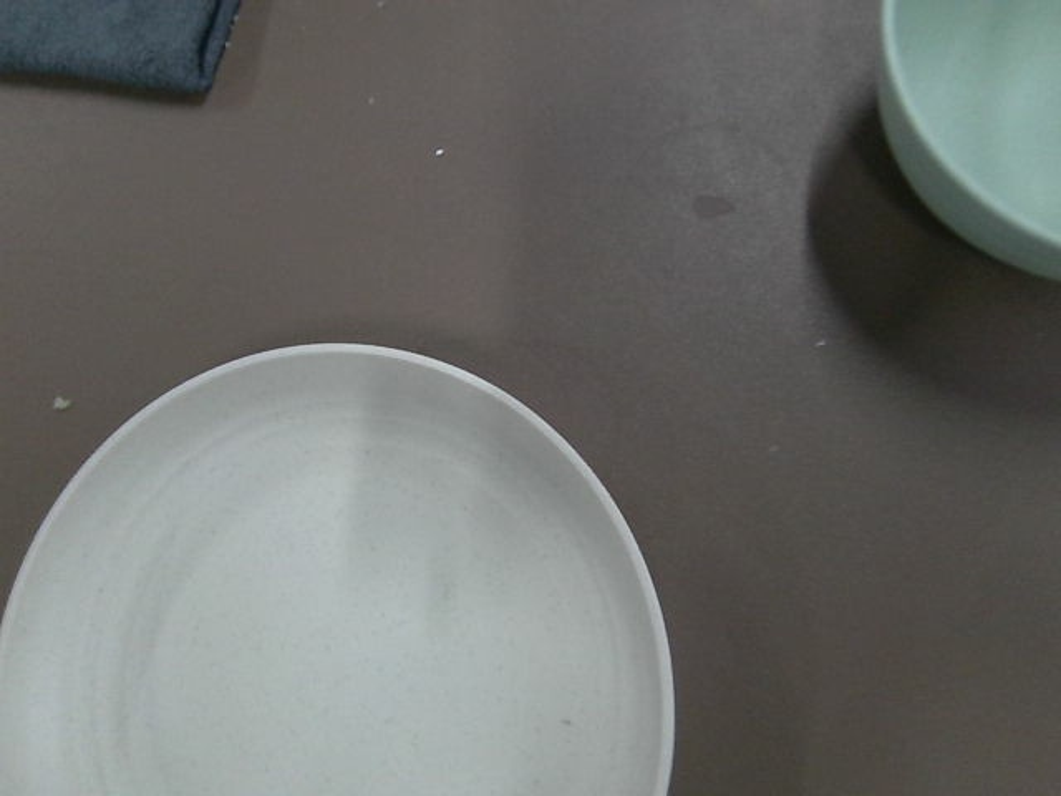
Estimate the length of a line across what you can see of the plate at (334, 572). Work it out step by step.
True span ≈ 19.1 cm
Opposite edges: (20, 570), (645, 570)
Apparent span = 645 - 20 = 625 px
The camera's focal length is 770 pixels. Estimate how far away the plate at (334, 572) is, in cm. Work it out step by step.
Depth = focal length * true span / apparent span = 770 * 19.1 / 625 = 23.5 cm
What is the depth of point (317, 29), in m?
0.289
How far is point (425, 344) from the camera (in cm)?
26.0
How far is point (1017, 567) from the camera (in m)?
0.219
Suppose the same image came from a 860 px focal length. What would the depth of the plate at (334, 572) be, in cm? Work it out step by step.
Depth = focal length * true span / apparent span = 860 * 19.1 / 625 = 26.3 cm
